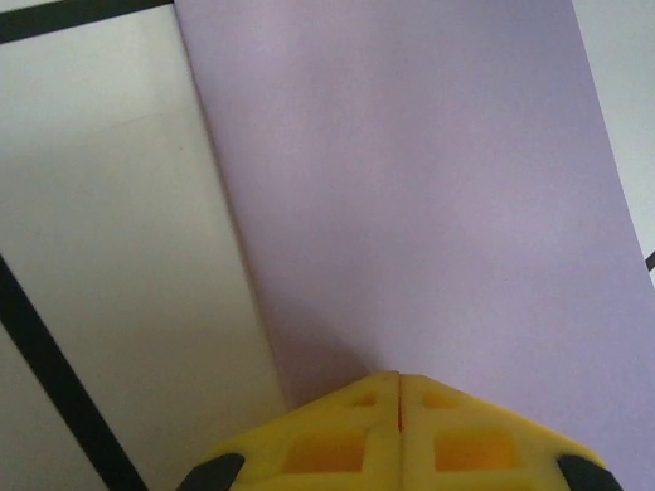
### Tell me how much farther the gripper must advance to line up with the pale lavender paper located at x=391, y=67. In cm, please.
Close to 3.3cm.

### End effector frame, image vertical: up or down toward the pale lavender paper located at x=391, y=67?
Go up.

